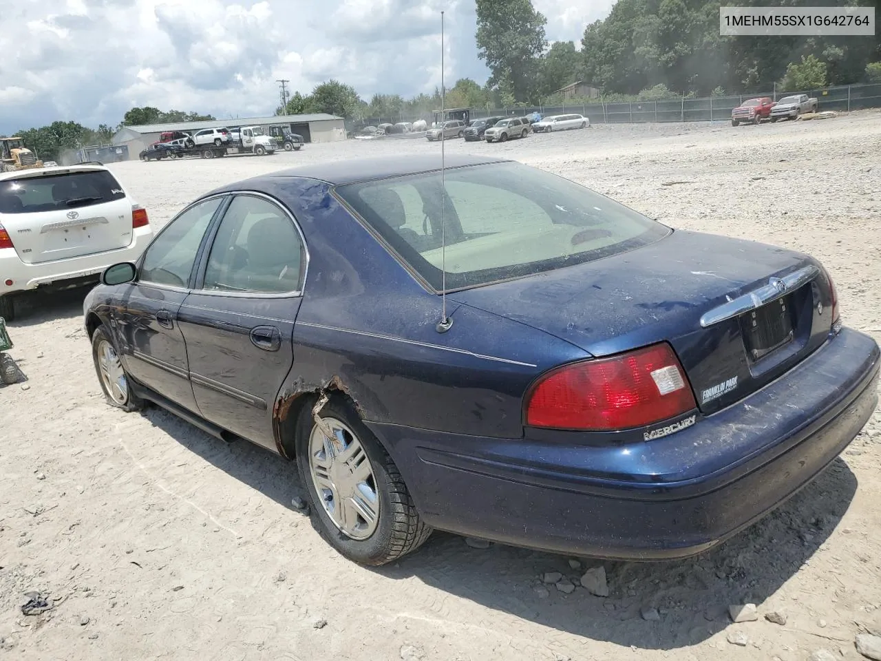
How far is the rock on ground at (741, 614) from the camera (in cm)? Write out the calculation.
Edge pixels: (729, 614), (757, 611)
True span ≈ 10.1 cm
Span in pixels = √((757 - 729)² + (614 - 611)²) = 28 px
Focal length ≈ 730 px
Distance from the camera = focal length · true span / span in pixels = 730 · 10.1 / 28 = 263.3 cm
